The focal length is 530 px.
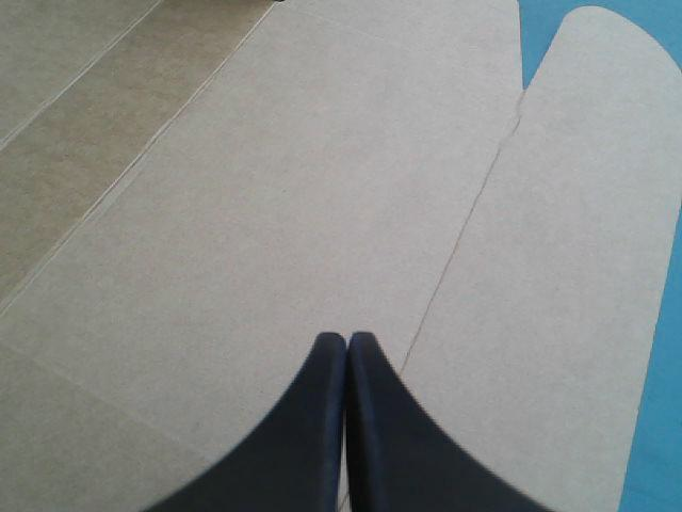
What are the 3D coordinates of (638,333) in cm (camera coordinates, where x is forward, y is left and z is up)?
(25.0, -14.1, -4.8)

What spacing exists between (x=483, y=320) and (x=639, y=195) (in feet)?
0.394

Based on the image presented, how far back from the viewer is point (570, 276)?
26.7cm

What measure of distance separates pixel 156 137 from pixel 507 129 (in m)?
0.215

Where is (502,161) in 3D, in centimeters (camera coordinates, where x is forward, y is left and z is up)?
(30.8, -9.5, 4.1)

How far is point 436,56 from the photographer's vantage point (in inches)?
14.16

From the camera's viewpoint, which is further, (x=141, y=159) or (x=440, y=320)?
(x=141, y=159)

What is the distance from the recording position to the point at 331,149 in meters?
0.315

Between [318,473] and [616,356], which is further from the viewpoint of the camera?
[616,356]

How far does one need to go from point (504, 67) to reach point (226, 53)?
18.8 cm

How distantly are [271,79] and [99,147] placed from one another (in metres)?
0.115

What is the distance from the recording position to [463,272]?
0.885 ft

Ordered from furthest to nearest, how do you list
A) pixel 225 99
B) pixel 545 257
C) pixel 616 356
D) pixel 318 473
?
pixel 225 99 → pixel 545 257 → pixel 616 356 → pixel 318 473

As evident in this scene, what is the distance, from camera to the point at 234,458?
0.233ft

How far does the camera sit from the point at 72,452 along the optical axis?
0.749 ft

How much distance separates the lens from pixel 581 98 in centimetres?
33.4

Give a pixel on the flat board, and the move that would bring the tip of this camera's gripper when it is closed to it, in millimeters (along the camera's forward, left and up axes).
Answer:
[268, 192], offset (177, 42, 54)

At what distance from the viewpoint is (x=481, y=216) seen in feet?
0.945
